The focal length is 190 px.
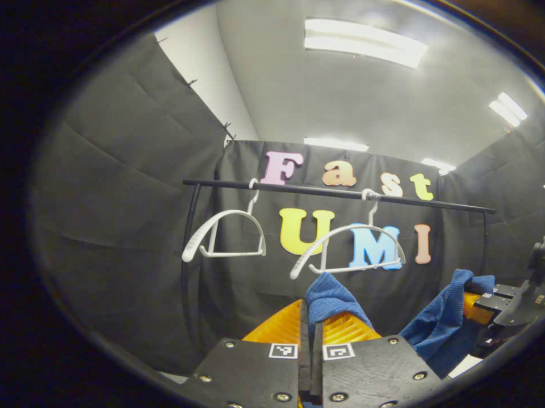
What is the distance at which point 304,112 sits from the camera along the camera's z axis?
8.137 feet

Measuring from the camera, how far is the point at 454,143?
64.96 inches

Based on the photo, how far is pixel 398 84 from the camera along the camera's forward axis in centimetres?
132.1

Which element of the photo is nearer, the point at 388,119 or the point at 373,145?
the point at 388,119

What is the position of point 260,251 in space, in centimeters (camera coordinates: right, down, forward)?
(-4.0, 15.8, 52.0)

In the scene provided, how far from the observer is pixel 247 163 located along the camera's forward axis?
4.278 ft

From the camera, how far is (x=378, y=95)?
1.676m

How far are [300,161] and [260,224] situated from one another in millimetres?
592

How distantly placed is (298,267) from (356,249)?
0.752 m

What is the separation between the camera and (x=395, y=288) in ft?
2.307

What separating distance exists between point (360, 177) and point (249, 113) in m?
2.476

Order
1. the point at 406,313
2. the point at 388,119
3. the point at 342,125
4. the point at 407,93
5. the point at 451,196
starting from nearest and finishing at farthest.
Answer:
the point at 406,313 < the point at 451,196 < the point at 407,93 < the point at 388,119 < the point at 342,125

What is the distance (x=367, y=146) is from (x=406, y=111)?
3.759 feet

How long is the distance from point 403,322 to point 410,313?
2.83 inches

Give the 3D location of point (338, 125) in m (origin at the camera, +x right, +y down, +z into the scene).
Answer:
(1.015, -1.478, 2.573)

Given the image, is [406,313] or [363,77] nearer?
[406,313]

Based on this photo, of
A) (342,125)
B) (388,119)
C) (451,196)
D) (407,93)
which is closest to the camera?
(451,196)

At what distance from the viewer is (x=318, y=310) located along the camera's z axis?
99 millimetres

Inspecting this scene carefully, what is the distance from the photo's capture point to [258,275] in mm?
873

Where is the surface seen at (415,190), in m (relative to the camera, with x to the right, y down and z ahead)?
(0.896, -0.103, 0.890)

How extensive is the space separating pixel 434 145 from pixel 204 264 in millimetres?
3576

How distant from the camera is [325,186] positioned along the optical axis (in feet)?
3.784

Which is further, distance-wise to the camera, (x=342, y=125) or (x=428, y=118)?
(x=342, y=125)
